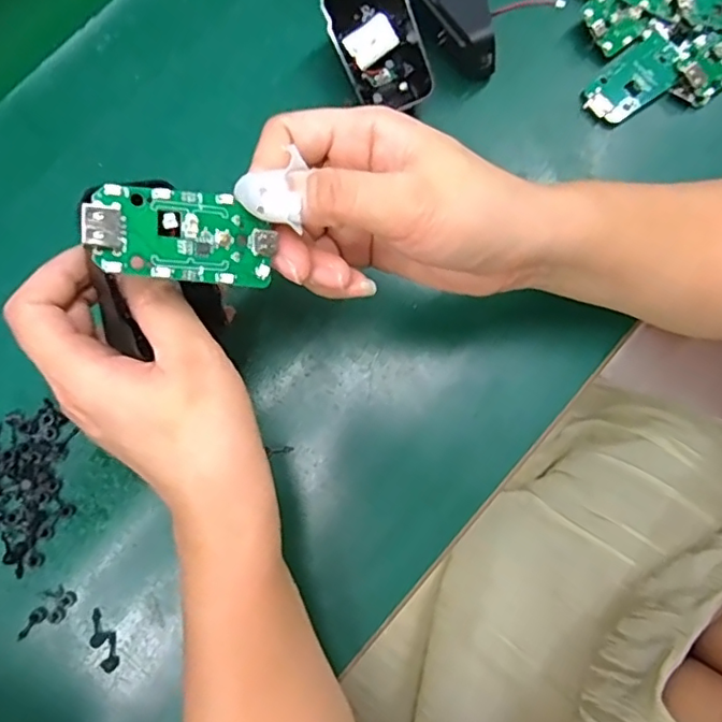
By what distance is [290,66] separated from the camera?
14.04 inches

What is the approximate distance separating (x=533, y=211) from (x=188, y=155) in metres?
0.202

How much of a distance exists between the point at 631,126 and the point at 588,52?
51 mm

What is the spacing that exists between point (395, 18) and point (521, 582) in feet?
1.080

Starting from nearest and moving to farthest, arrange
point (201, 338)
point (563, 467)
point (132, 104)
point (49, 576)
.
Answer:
point (201, 338)
point (49, 576)
point (132, 104)
point (563, 467)

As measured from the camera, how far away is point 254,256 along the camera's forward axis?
0.729 ft

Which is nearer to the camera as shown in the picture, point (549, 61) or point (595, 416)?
point (549, 61)

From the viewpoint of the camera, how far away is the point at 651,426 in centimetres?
39.7

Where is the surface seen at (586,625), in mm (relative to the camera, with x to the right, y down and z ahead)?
(123, 145, 335)

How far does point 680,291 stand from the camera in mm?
287

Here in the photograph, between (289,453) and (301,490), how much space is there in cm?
2.0

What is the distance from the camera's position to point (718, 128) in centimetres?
36.1

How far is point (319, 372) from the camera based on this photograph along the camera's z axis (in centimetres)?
32.6

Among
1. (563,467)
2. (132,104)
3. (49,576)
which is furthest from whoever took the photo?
(563,467)

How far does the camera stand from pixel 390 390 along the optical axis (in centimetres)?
32.8

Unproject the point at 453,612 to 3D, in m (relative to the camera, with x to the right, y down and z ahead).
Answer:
(0.057, 0.155, 0.377)

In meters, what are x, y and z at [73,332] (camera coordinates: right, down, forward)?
(-0.106, -0.010, 0.226)

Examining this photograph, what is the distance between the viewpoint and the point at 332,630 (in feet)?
0.991

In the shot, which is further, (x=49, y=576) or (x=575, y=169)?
(x=575, y=169)

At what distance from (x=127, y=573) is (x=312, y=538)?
0.093 m

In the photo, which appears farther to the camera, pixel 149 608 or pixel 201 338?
pixel 149 608

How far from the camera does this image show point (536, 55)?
365 millimetres

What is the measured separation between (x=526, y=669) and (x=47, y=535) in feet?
0.870
